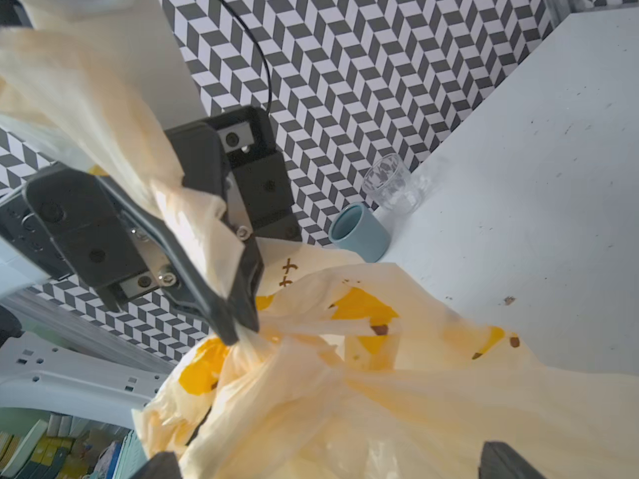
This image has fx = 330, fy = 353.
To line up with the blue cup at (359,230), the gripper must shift right.
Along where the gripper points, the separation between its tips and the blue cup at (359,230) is 42.8 cm.
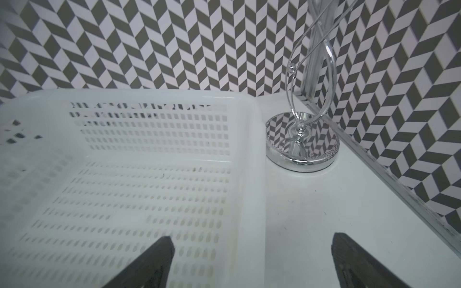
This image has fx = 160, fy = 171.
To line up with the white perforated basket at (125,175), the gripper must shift left.
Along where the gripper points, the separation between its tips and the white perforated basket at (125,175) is 15.9 cm.
